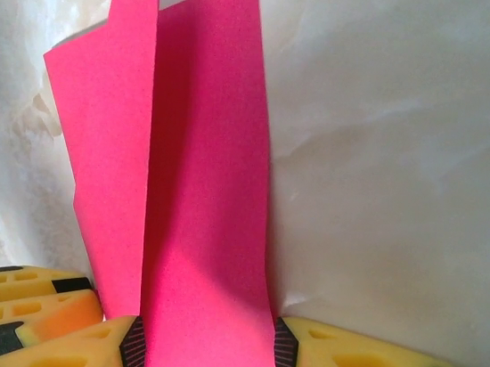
**Question:** whats the distance gripper tips -> the pink paper at column 209, row 329
In inches, please. Return JSON.
**Answer:** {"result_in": 0.7}

